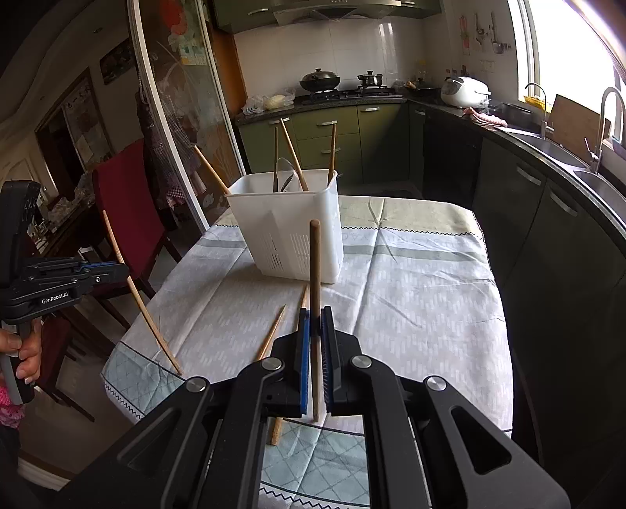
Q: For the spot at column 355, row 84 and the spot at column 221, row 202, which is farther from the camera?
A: When the spot at column 355, row 84 and the spot at column 221, row 202 are compared by camera distance, the farther is the spot at column 355, row 84.
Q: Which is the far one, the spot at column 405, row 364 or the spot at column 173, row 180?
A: Checking the spot at column 405, row 364 against the spot at column 173, row 180, the farther from the camera turns out to be the spot at column 173, row 180.
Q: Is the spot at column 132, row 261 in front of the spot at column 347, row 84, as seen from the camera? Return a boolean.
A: True
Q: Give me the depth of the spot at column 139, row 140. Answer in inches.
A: From where the picture was taken, the spot at column 139, row 140 is about 34.6 inches away.
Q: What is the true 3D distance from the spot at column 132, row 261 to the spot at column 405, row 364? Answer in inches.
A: Measured point to point, the spot at column 132, row 261 and the spot at column 405, row 364 are 46.3 inches apart.
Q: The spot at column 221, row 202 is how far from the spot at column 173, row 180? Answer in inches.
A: The distance from the spot at column 173, row 180 to the spot at column 221, row 202 is 12.3 inches.
